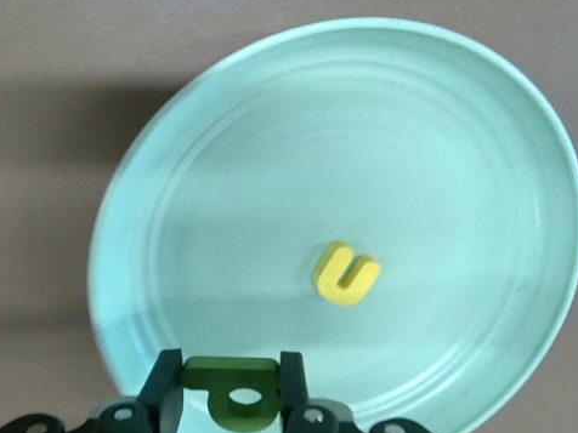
1. If I drew a straight line from pixel column 145, row 245 to pixel column 378, row 194, how long would it be in inches? Leave out the unit.
3.8
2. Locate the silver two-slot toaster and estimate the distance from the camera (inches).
not visible
3. What's the range from the camera to pixel column 312, row 80 in inches? Leave out the unit.
6.9
4. Let me know the depth of the green plate at column 358, row 134. Answer in inches. Leave out the unit.
7.4
